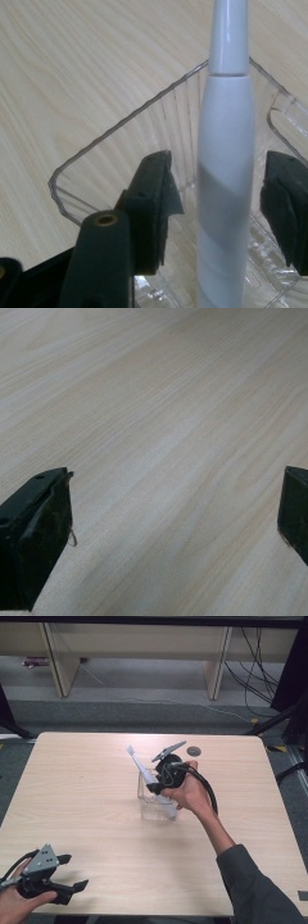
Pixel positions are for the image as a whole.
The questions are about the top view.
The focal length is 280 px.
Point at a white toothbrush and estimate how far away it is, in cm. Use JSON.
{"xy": [223, 159], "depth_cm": 8.8}
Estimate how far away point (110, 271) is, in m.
0.053
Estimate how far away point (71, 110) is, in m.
0.236
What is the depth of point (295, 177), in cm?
8.2
